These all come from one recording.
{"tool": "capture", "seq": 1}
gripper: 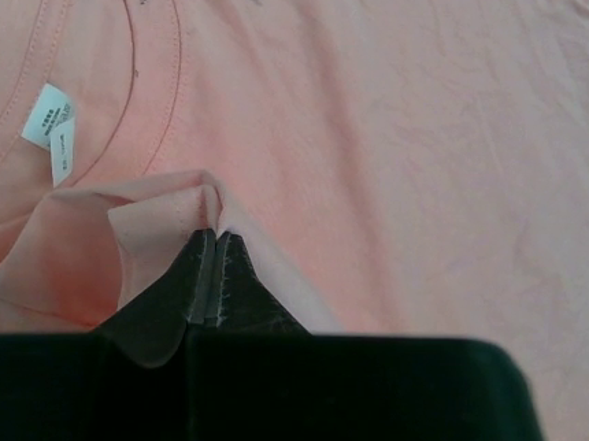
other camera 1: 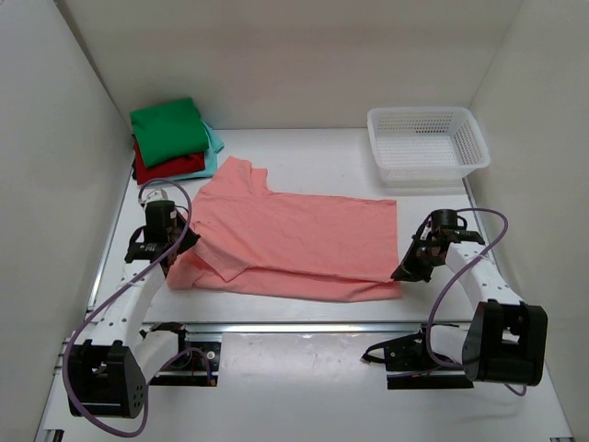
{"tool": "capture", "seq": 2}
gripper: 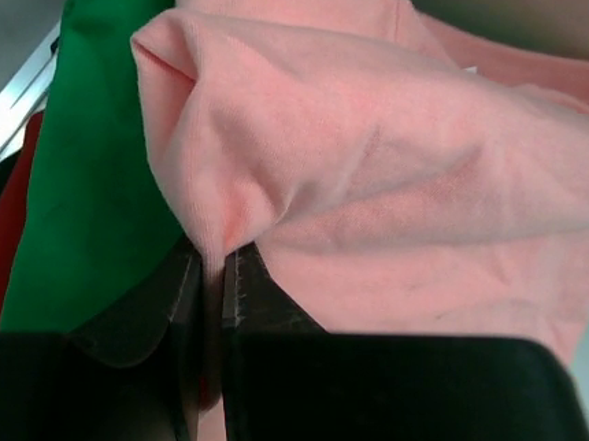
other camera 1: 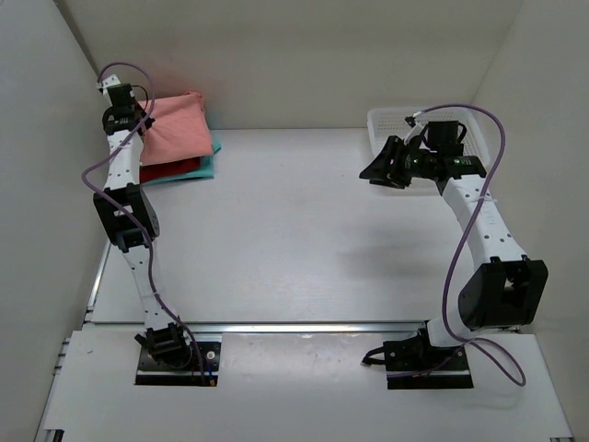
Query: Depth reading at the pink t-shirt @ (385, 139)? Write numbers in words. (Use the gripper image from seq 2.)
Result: fourteen centimetres
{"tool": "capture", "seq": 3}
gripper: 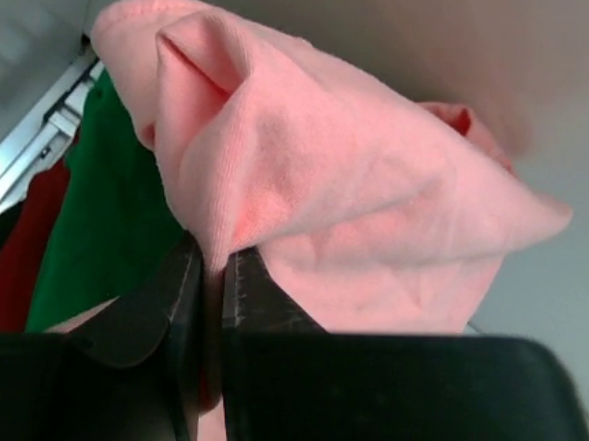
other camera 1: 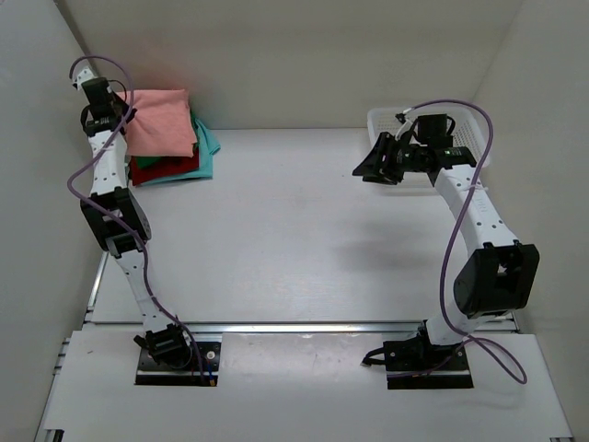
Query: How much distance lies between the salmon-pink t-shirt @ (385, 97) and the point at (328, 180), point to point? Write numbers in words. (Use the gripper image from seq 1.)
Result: five centimetres
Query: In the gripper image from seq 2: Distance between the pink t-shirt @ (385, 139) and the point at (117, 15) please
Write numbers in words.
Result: twelve centimetres
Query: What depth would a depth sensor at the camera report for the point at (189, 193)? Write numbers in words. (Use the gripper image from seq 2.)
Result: twelve centimetres
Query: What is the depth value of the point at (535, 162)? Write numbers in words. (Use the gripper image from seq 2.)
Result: seventeen centimetres
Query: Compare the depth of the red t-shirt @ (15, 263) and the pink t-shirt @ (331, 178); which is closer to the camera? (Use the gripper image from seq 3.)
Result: the pink t-shirt
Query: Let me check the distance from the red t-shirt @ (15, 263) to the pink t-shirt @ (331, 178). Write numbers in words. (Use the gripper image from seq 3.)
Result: twenty-three centimetres
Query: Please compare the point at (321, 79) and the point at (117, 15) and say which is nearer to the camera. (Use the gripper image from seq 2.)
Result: the point at (321, 79)
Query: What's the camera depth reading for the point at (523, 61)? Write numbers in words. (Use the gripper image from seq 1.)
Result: thirty-three centimetres
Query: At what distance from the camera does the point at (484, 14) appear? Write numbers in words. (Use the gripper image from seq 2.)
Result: twenty-four centimetres
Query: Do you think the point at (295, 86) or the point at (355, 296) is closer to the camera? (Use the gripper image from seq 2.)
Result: the point at (295, 86)
